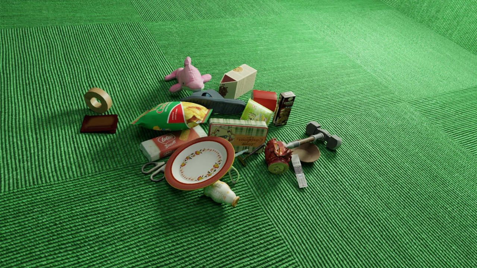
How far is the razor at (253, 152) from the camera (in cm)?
117.6
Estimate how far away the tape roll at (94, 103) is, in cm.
122.9
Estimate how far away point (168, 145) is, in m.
1.153
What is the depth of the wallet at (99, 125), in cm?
120.0
